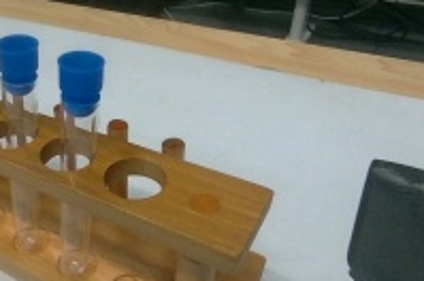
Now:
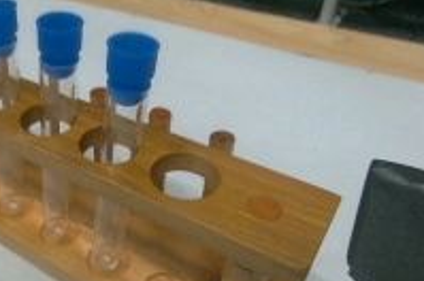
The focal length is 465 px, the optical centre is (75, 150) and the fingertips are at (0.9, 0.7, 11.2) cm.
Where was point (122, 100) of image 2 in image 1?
[75, 112]
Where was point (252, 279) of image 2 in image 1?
[201, 271]
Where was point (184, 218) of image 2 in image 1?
[133, 215]
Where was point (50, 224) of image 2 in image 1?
[21, 234]
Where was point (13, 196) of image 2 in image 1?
out of view
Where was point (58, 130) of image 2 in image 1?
[25, 145]
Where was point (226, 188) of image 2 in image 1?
[172, 187]
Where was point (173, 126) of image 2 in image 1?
[131, 136]
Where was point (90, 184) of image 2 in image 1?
[52, 191]
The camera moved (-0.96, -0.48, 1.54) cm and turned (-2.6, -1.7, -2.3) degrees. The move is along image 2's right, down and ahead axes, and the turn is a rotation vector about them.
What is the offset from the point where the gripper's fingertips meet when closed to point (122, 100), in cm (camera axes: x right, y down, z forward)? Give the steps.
In image 1: (75, 112)
Lens distortion: small
With the camera's turn undone = (75, 112) rotated by (2.6, 1.7, 2.3) degrees = (91, 91)
Parallax in x = 91 − 122 = -31 px
Pixels from centre = 91 − 75 = 16 px
Depth = (focal length × move right − pixels from centre × move ahead) ÷ parallax = (465 × (-0.96) − 16 × 1.54) ÷ (-31) = (-446.4 − 24.64) ÷ (-31) = -471.04 ÷ (-31) = 15.2 cm
Right of the camera = (x − centre x) × depth ÷ focal length = (122 − 75) × 15.2 ÷ 465 = 1.5 cm
Down from the camera = (y − centre y) × depth ÷ focal length = (100 − 150) × 15.2 ÷ 465 = -1.6 cm
From the fingertips = (right, down, depth) − fingertips = (1.5, -1.6, 15.2) − (0.9, 0.7, 11.2) = (0.6, -2.3, 4.0) cm
Between the fingers? no
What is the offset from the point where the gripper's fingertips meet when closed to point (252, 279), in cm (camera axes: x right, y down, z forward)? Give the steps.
In image 1: (201, 271)
Lens distortion: small
With the camera's turn undone = (201, 271) rotated by (2.6, 1.7, 2.3) degrees = (210, 255)
Parallax in x = 210 − 252 = -42 px
Pixels from centre = 210 − 75 = 135 px
Depth = (focal length × move right − pixels from centre × move ahead) ÷ parallax = (465 × (-0.96) − 135 × 1.54) ÷ (-42) = (-446.4 − 207.9) ÷ (-42) = -654.3 ÷ (-42) = 15.6 cm
Right of the camera = (x − centre x) × depth ÷ focal length = (252 − 75) × 15.6 ÷ 465 = 5.9 cm
Down from the camera = (y − centre y) × depth ÷ focal length = (279 − 150) × 15.6 ÷ 465 = 4.3 cm
From the fingertips = (right, down, depth) − fingertips = (5.9, 4.3, 15.6) − (0.9, 0.7, 11.2) = (5.0, 3.6, 4.4) cm
Between the fingers? no
